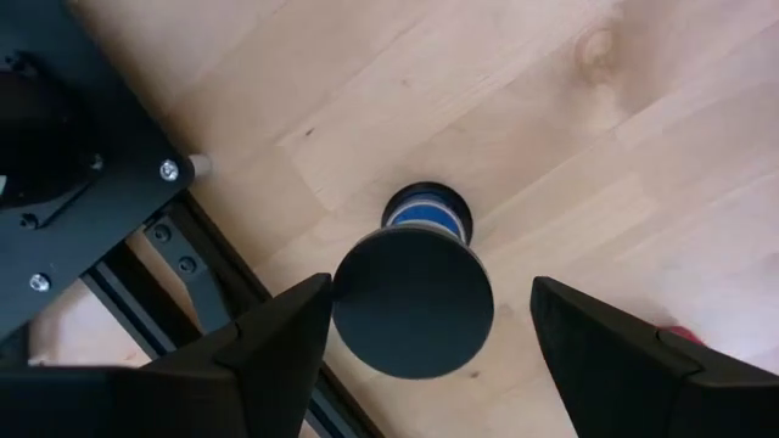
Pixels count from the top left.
From the tips of the fingers, how far is it to the blue-centred dark cylinder @ column 412, row 314 in millimetres? A rough figure will do. Don't use digits.
Answer: nine millimetres
